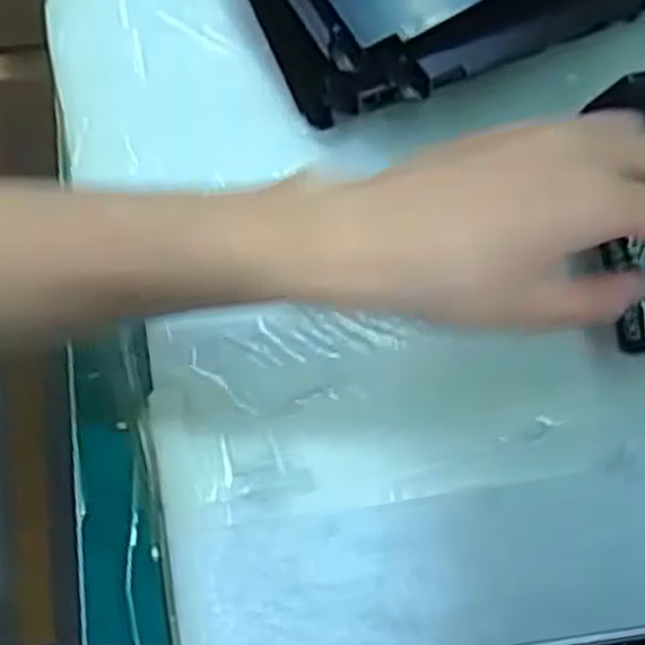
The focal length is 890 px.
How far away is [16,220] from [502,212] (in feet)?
0.546

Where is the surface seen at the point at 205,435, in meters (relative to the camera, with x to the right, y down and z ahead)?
(-0.053, 0.052, 0.408)

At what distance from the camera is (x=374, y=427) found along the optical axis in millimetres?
404

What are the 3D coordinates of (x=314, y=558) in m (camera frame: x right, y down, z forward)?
(-0.004, 0.104, 0.381)

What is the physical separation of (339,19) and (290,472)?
200 mm

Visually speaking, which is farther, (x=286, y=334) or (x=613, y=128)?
(x=286, y=334)

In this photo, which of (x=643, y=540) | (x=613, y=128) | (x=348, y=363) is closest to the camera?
(x=613, y=128)

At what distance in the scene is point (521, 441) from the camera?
0.394 metres

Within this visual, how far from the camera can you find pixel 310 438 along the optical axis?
0.402 metres

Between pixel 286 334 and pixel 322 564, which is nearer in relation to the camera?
pixel 322 564

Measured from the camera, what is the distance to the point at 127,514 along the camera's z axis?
0.407 m

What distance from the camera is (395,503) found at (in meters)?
0.387

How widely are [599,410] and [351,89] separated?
7.29 inches

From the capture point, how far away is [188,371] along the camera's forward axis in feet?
1.367

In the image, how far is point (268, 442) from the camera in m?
0.403

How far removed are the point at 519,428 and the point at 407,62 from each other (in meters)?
0.171

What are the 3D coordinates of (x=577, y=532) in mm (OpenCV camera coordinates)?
(114, 94, 379)

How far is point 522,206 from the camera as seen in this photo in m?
0.291

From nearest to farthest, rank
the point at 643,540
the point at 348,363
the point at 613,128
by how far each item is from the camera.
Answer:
the point at 613,128, the point at 643,540, the point at 348,363

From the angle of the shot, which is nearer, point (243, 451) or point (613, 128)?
point (613, 128)

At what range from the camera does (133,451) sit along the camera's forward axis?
0.412 m

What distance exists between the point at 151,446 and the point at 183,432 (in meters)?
0.016
